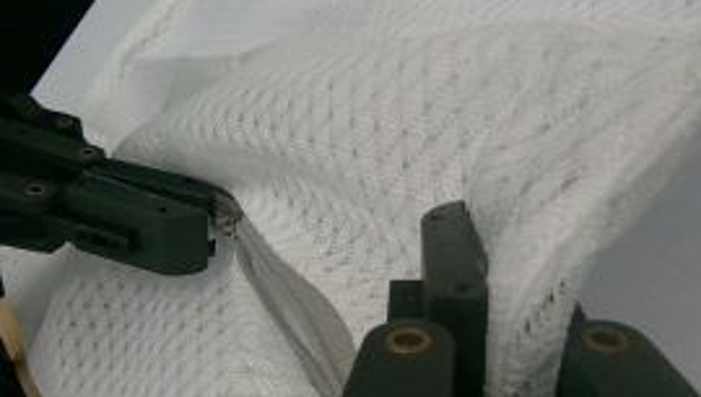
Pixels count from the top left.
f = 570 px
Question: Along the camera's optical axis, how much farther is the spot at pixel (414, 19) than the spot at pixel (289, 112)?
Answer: approximately 1.8 in

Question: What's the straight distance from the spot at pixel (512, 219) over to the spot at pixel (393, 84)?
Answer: approximately 3.1 in

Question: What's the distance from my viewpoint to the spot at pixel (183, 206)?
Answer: approximately 7.1 in

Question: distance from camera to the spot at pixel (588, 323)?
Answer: approximately 2.9 in

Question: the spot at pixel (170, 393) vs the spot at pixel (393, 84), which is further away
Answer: the spot at pixel (170, 393)

